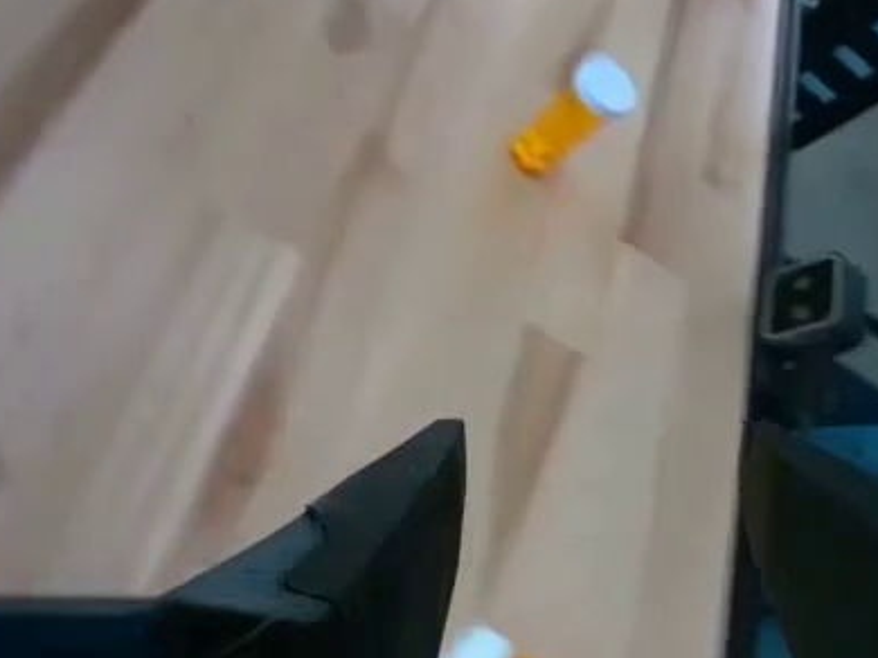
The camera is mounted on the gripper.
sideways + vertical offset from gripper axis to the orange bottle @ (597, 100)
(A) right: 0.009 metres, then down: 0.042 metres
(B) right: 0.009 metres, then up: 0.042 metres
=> B
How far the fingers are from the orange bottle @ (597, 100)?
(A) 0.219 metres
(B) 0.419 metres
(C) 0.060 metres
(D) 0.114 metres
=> A
